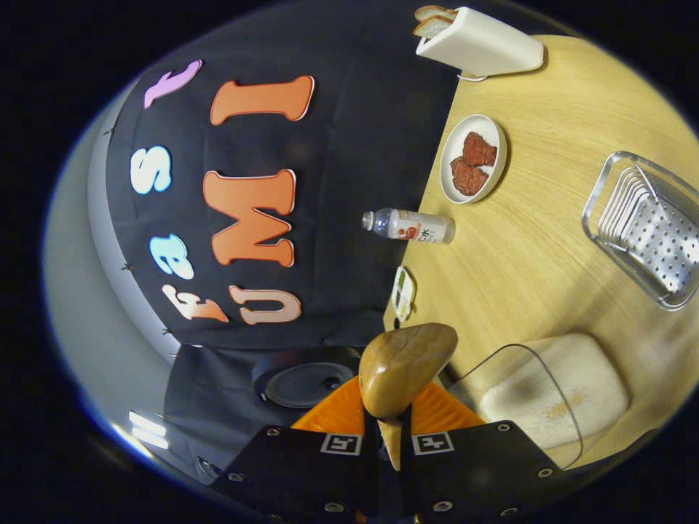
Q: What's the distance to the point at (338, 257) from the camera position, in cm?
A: 82.8 cm
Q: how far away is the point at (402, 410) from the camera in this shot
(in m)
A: 0.088 m
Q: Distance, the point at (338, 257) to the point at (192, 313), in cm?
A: 80.6 cm
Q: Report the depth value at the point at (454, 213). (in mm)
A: 455 mm
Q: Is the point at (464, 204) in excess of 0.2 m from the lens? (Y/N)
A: Y
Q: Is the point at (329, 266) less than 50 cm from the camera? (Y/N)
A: N
